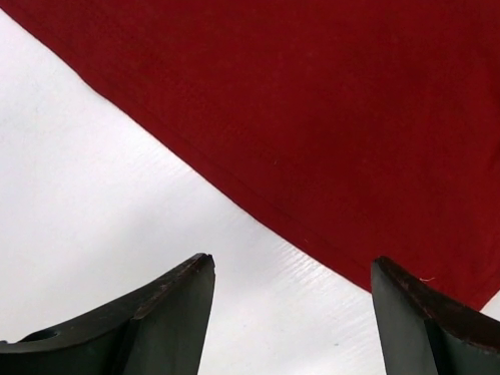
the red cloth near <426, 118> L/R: right
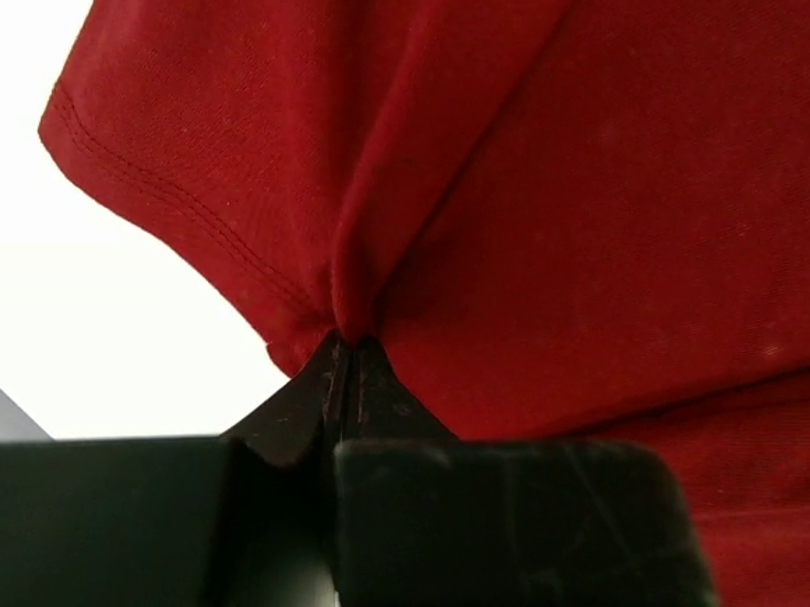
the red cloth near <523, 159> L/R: right
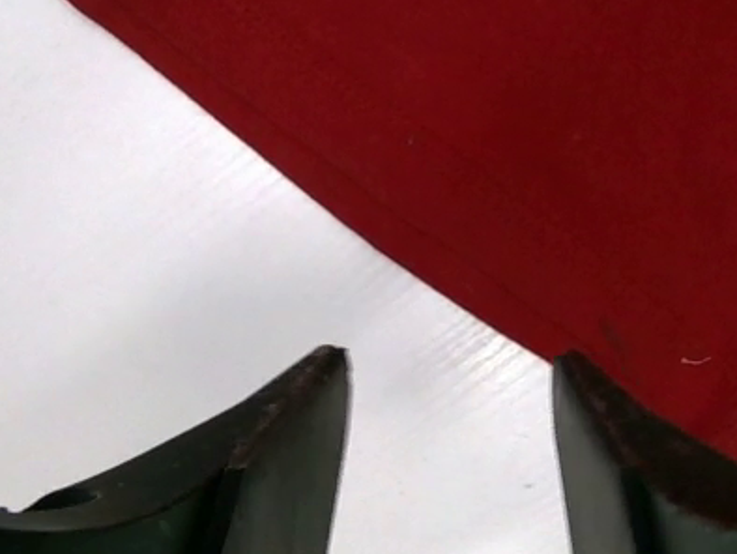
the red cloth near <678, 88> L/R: right
